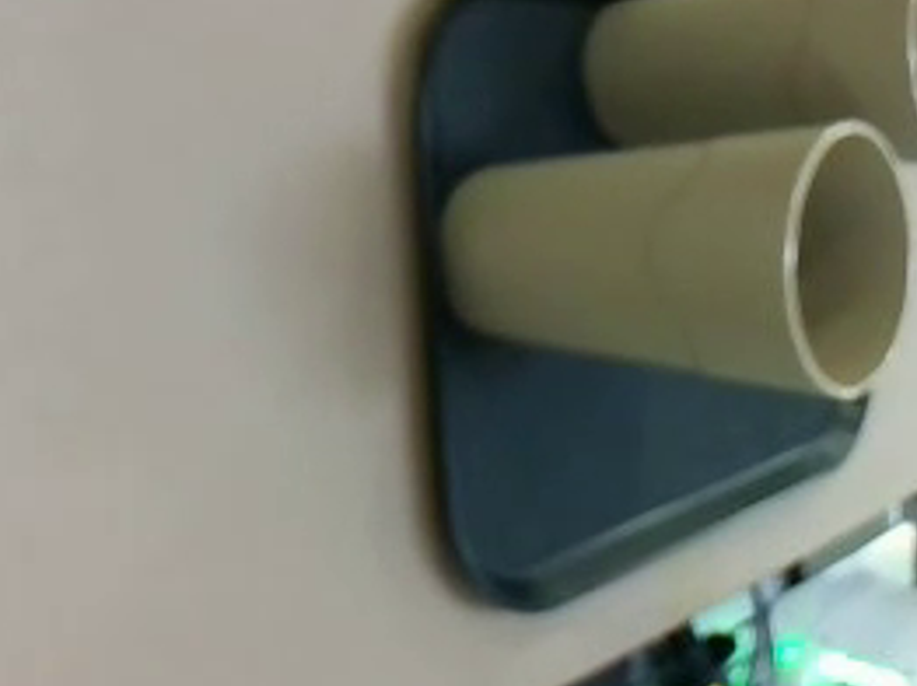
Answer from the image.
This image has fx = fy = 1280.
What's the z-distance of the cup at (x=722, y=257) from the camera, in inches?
Roughly 14.9 inches
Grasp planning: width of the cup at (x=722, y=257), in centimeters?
Roughly 7.1 centimeters
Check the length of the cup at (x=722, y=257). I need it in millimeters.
Roughly 165 millimeters
